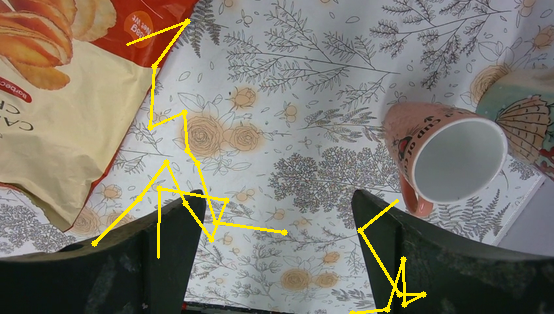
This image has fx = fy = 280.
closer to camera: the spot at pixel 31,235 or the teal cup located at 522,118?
The teal cup located at 522,118 is closest.
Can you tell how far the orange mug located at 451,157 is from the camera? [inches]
It's 9.3 inches away.
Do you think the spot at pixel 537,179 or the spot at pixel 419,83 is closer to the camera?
It's the spot at pixel 419,83.
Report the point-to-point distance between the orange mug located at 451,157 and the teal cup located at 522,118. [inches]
Estimated: 2.3 inches.
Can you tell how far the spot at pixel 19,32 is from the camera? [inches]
The depth is 7.9 inches.
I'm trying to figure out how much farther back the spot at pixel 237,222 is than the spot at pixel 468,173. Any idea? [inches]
Roughly 3.9 inches farther from the camera.
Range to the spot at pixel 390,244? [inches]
The spot at pixel 390,244 sits about 3.9 inches away.
